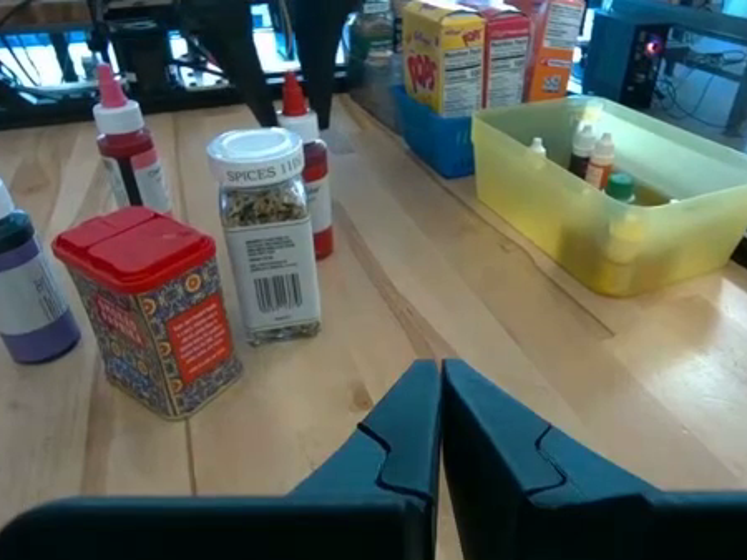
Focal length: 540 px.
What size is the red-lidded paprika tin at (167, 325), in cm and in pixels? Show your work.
True span ~ 9.9 cm
Edge pixels: (119, 212), (201, 406)
Span in the image = sqrt((201 - 119)**2 + (406 - 212)**2) = 211 px
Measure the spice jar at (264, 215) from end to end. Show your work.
True span ~ 11.1 cm
Edge pixels: (252, 130), (284, 340)
Span in the image = sqrt((284 - 252)**2 + (340 - 130)**2) = 212 px
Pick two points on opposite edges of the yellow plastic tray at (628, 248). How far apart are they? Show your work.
True span ~ 19.0 cm
Edge pixels: (475, 145), (733, 247)
Span in the image = sqrt((733 - 475)**2 + (247 - 145)**2) = 277 px
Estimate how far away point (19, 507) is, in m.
0.219
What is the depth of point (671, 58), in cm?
301.9
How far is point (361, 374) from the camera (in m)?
0.283
